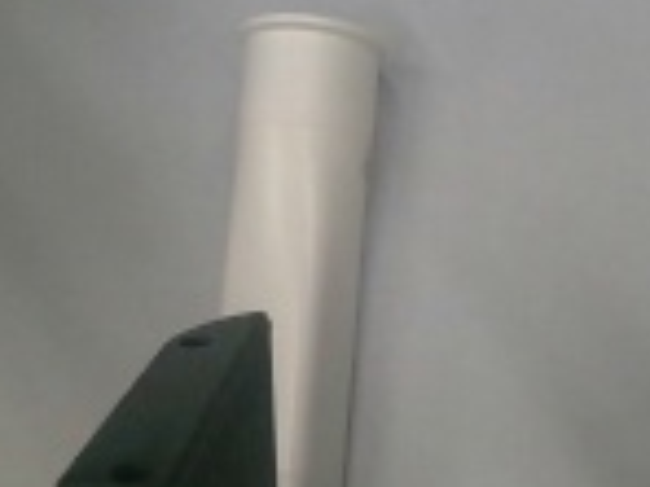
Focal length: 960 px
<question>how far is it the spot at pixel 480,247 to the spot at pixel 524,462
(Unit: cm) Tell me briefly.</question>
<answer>Straight line: 3.9 cm.</answer>
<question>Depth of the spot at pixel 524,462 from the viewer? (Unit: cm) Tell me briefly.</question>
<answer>Depth: 16.1 cm.</answer>
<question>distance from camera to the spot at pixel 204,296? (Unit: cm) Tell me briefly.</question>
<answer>About 19.1 cm.</answer>
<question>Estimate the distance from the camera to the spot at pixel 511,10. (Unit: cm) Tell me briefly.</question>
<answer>Somewhere near 17.7 cm.</answer>
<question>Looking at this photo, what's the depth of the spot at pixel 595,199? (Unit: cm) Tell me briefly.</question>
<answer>Around 16.5 cm.</answer>
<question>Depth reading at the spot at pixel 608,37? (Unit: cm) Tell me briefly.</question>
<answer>I'd estimate 16.9 cm.</answer>
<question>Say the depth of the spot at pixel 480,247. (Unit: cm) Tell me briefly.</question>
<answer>Maybe 17.1 cm.</answer>
